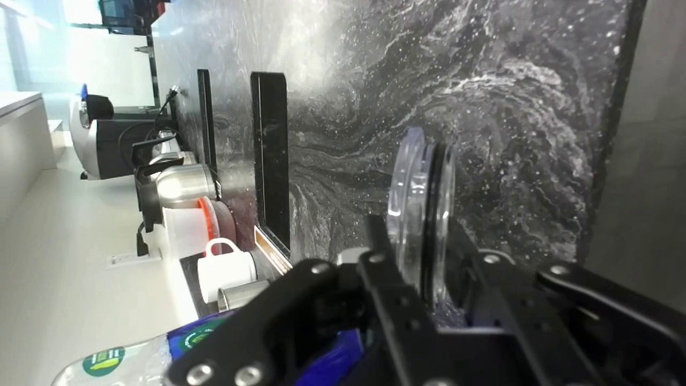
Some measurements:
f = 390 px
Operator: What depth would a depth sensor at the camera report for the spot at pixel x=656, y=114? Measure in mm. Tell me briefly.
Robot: Its depth is about 168 mm.
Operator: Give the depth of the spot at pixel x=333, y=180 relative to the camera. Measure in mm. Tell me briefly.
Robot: I'd estimate 387 mm.
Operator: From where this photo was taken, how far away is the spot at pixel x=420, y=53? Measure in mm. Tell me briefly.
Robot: The camera is 251 mm from the spot at pixel x=420, y=53.
